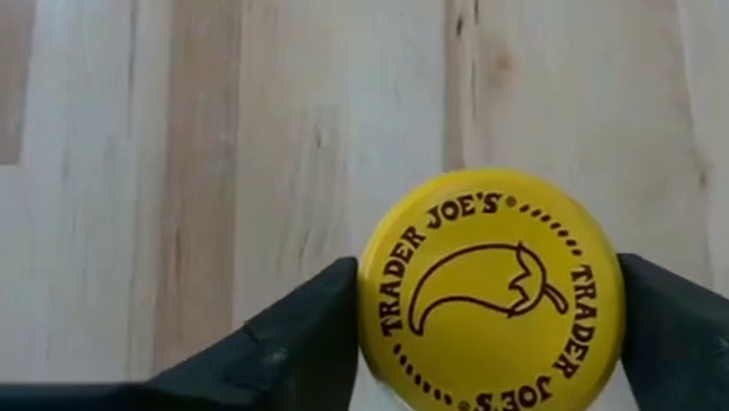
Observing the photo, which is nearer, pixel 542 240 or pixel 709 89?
pixel 542 240

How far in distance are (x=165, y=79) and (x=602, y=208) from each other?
0.180m

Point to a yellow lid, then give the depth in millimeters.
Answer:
(490, 304), 92 millimeters

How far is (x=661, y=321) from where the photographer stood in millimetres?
77

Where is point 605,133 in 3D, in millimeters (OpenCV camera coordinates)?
(94, -28, 200)

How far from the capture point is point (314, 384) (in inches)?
3.06

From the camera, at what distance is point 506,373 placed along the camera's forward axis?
0.296 feet

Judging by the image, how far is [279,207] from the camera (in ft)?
0.702

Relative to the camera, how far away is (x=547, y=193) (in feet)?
0.307

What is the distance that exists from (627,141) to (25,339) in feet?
0.786

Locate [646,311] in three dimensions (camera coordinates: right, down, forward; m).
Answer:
(0.045, 0.017, 0.082)

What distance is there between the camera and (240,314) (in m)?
0.210

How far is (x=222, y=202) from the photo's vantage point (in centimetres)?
21.7

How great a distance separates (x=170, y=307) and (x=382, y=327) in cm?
14.2

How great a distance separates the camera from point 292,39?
22.3 cm

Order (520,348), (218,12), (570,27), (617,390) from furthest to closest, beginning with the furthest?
(218,12) > (570,27) > (617,390) > (520,348)

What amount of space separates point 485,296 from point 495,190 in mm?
19

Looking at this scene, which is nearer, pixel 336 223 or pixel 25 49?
pixel 336 223
